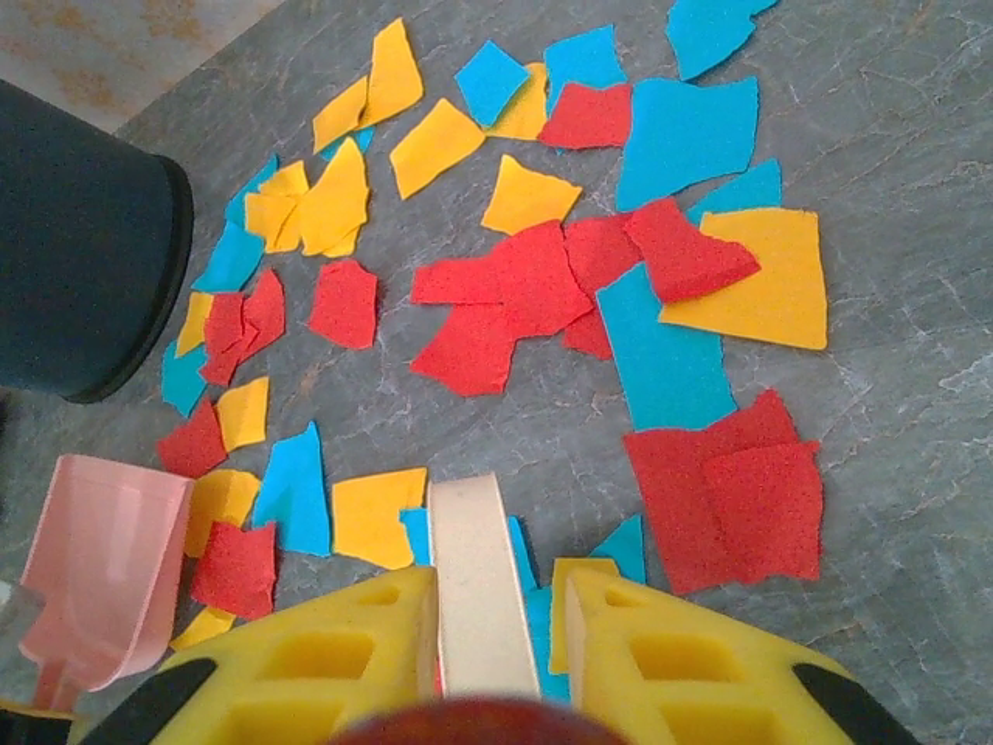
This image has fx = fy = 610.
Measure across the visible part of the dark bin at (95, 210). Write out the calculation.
Actual span ≈ 21.4 cm
Opposite edges: (96, 129), (96, 399)
Span in pixels = 399 - 129 = 270 px
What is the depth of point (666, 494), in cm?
24.6
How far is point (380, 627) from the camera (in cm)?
7.1
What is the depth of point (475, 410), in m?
0.306
